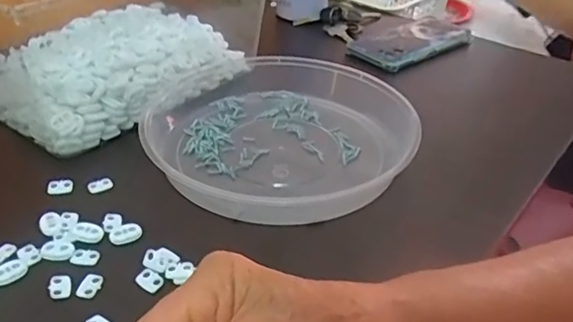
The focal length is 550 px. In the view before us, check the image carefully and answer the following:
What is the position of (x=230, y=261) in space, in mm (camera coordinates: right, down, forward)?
(-24, 43, 238)

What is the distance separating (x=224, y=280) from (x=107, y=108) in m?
0.31

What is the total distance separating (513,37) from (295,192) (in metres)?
0.77

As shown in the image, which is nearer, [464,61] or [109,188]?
[109,188]

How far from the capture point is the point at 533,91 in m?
0.72

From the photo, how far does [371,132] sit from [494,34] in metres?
0.65

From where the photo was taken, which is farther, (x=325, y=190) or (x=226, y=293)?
(x=325, y=190)

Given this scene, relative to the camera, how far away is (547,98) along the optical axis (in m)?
0.71

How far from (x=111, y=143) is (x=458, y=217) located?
0.32 metres

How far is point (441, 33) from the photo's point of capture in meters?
0.71

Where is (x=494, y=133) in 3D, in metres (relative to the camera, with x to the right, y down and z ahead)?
(0.293, -0.038, 0.779)

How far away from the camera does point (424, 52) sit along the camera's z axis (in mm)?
663

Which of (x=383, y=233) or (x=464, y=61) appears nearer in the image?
(x=383, y=233)

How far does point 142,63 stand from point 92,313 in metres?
0.27

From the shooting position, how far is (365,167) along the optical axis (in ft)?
1.60

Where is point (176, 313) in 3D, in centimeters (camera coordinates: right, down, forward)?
(-4.6, 6.4, 23.3)

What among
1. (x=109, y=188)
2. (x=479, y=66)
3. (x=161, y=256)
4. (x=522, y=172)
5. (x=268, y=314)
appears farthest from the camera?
(x=479, y=66)

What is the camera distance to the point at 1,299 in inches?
13.86

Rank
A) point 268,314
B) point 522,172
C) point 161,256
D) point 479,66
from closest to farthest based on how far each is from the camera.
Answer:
point 268,314 < point 161,256 < point 522,172 < point 479,66

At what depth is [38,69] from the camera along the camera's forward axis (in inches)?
21.58

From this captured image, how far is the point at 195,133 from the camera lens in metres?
0.52

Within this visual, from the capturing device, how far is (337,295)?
23.7 cm

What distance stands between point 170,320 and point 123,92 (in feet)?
1.03
